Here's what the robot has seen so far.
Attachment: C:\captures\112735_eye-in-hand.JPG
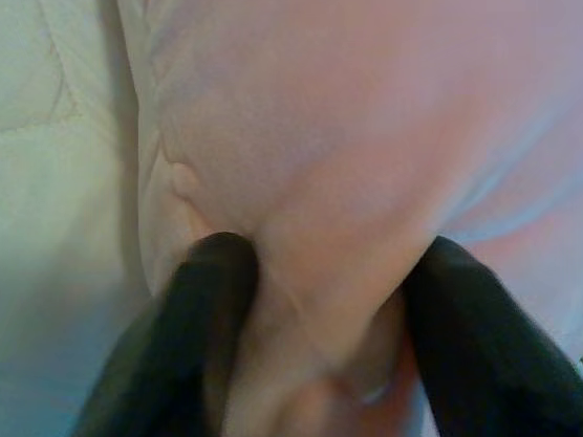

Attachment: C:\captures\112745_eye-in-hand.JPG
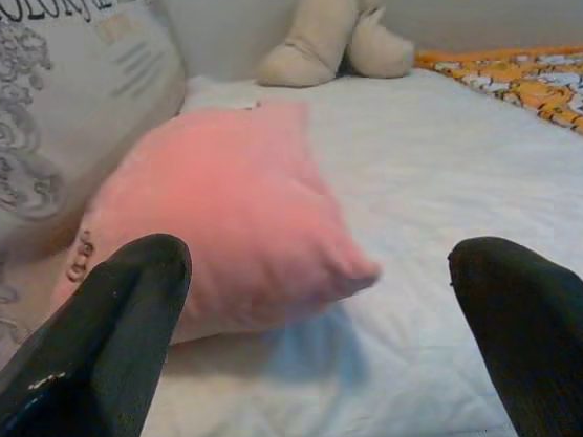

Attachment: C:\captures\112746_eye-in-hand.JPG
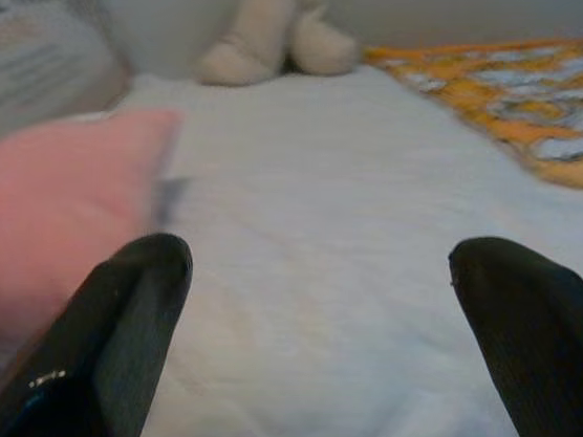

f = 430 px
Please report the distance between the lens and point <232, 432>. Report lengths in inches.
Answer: 13.0 inches
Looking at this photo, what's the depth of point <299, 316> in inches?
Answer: 16.0 inches
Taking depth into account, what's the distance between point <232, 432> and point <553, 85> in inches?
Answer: 41.3 inches
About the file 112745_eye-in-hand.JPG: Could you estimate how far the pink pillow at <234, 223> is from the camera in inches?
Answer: 12.7 inches
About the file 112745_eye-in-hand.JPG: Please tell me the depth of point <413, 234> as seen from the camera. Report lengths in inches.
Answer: 20.6 inches
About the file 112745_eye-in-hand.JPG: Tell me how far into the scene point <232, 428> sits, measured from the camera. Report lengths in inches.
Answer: 13.2 inches
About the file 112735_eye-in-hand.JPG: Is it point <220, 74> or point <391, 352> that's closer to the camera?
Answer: point <391, 352>
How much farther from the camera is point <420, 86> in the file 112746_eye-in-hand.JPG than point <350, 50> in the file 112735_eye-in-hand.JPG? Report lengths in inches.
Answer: 38.3 inches
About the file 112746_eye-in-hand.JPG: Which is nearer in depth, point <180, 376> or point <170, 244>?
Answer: point <170, 244>
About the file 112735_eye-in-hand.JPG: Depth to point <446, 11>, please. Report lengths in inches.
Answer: 3.7 inches
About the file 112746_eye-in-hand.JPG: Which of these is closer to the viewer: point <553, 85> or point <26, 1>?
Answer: point <26, 1>
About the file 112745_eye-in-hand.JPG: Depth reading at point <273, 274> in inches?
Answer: 12.0 inches
